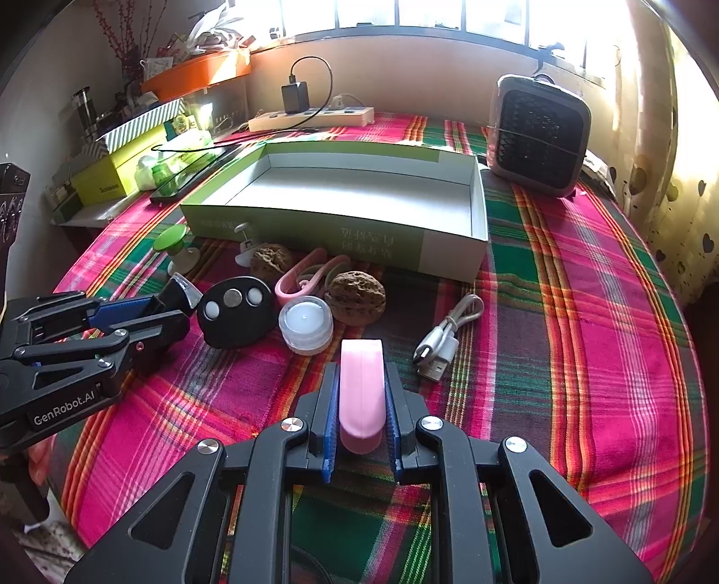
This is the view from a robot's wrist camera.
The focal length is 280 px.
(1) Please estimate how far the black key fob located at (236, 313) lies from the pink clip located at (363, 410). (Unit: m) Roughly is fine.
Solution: That's roughly 0.09 meters.
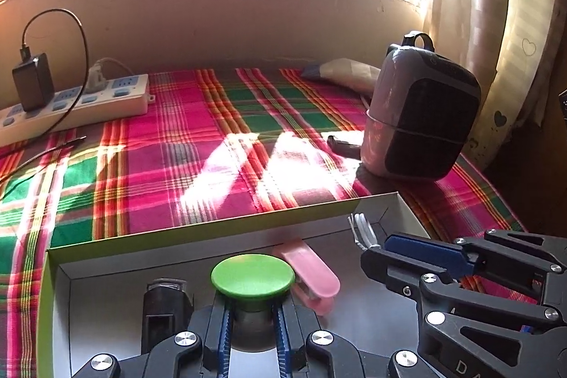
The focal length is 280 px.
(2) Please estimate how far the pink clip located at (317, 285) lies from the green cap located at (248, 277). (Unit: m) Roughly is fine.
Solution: That's roughly 0.06 meters.
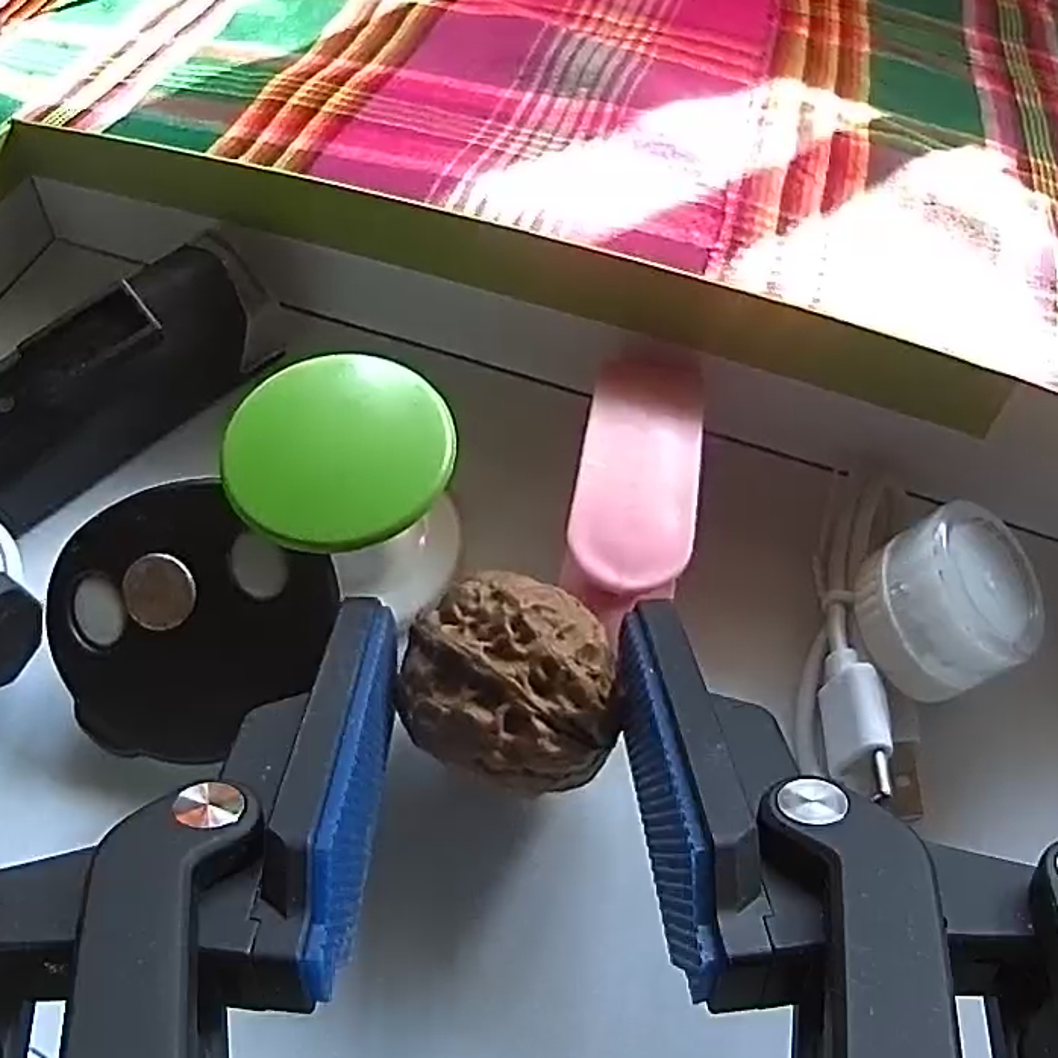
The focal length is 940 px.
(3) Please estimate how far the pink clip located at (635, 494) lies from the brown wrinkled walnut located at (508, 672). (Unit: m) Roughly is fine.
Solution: That's roughly 0.04 meters.
